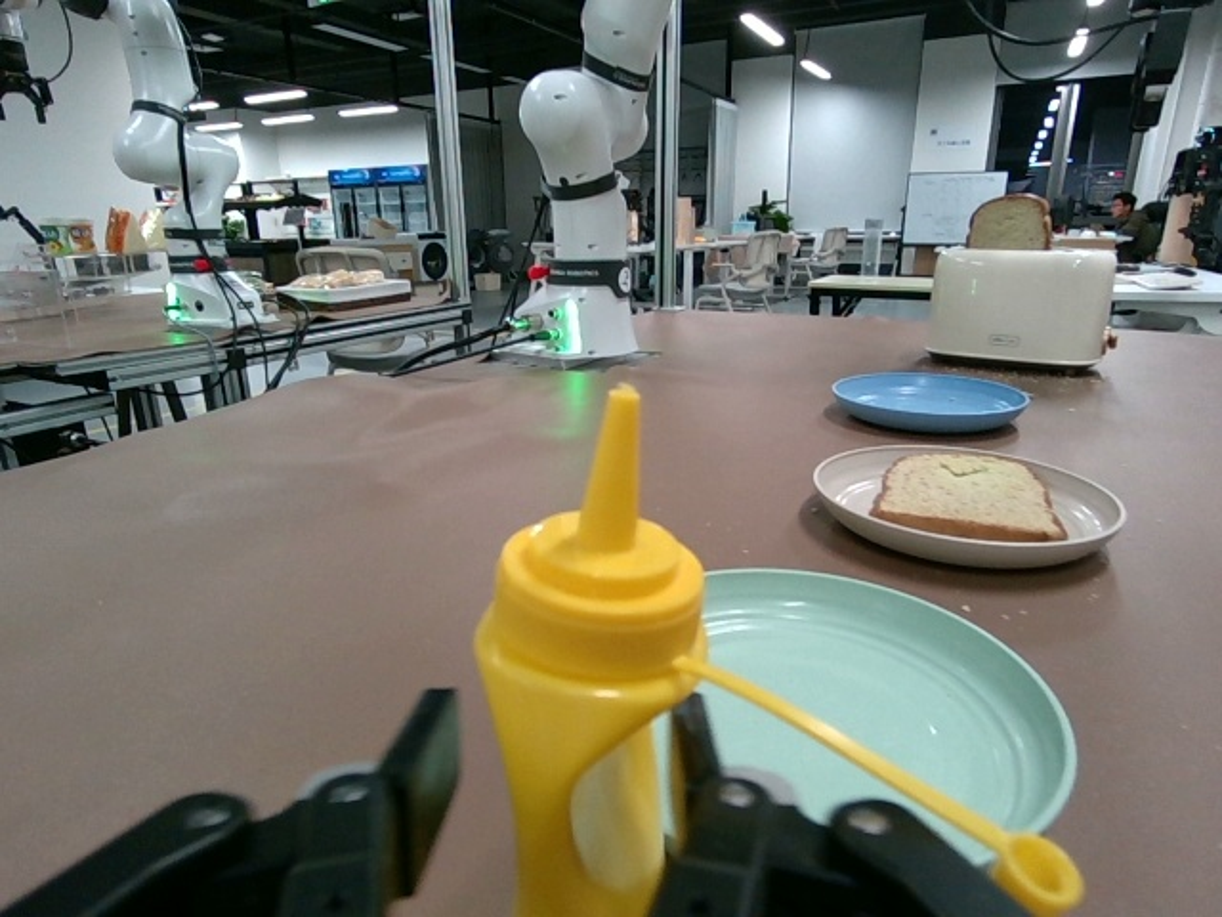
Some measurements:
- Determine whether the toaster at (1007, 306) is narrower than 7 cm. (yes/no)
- No.
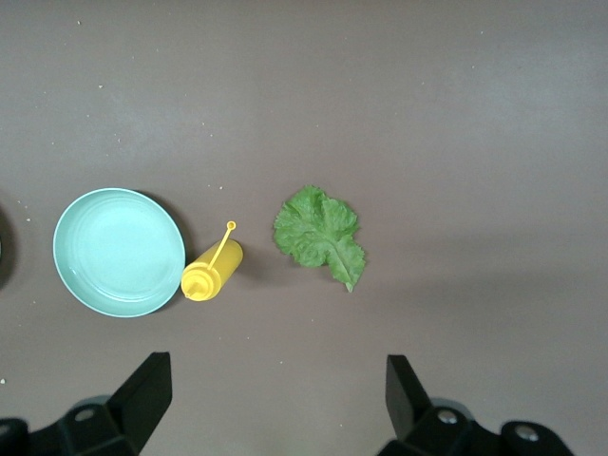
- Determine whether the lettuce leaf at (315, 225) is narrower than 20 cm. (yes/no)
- Yes.
